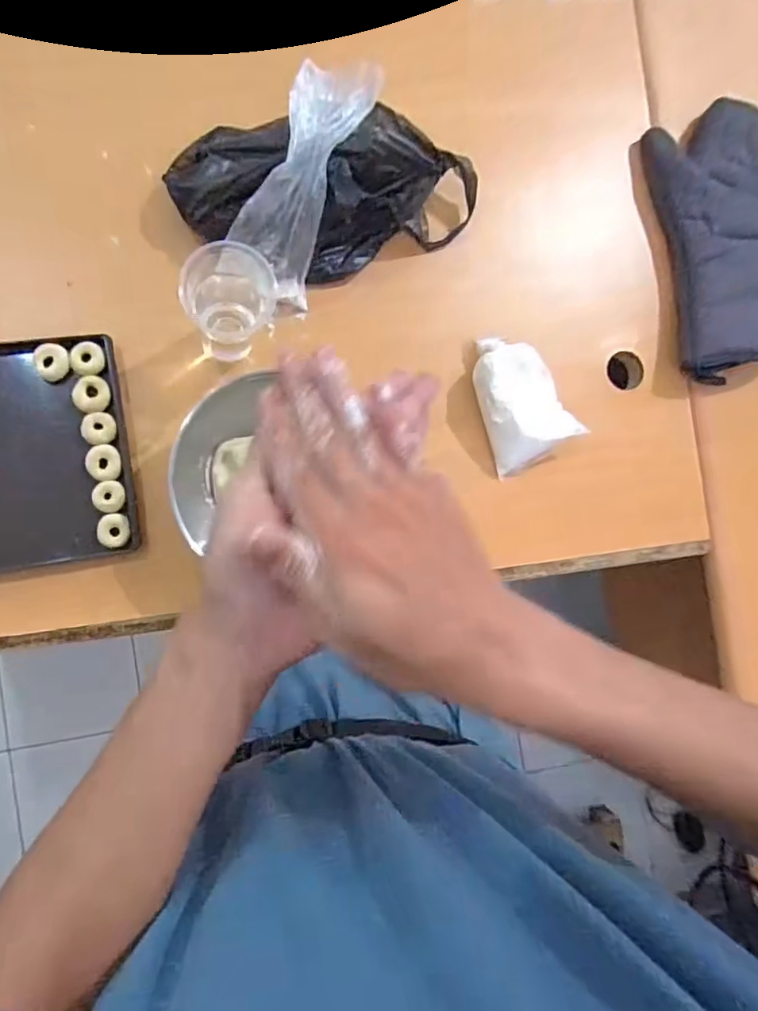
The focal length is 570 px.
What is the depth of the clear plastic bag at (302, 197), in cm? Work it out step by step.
Edge pixels: (359, 65), (280, 303)
True size ~ 25.9 cm
Apparent size = sqrt((359 - 280)**2 + (303 - 65)**2) = 251 px
Depth = focal length * true size / apparent size = 570 * 25.9 / 251 = 58.8 cm
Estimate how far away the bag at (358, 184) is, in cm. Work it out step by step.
Edge pixels: (183, 219), (477, 176)
True size ~ 32.4 cm
Apparent size = sqrt((477 - 183)**2 + (219 - 176)**2) = 297 px
Depth = focal length * true size / apparent size = 570 * 32.4 / 297 = 62.2 cm
